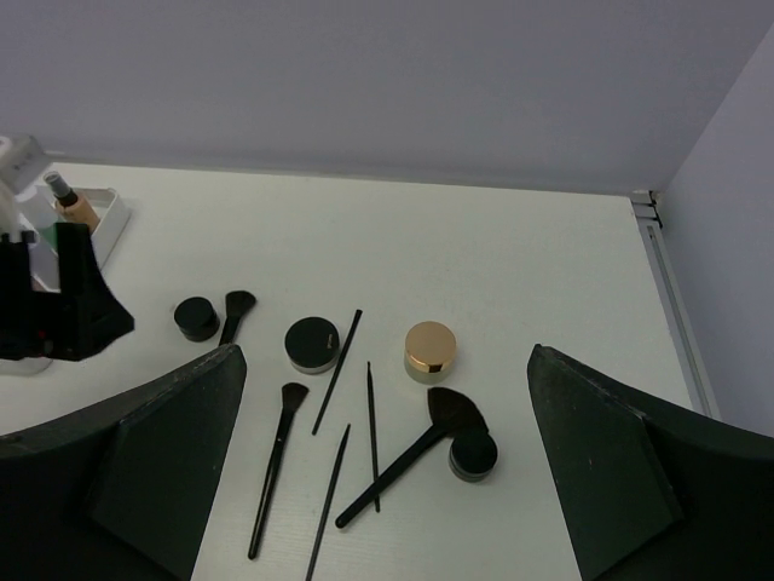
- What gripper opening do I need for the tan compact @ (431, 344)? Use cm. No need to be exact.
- I'd put it at 5 centimeters.
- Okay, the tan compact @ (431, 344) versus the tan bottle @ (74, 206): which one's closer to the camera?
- Closer: the tan compact
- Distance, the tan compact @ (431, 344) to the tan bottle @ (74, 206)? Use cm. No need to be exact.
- ~50 centimeters
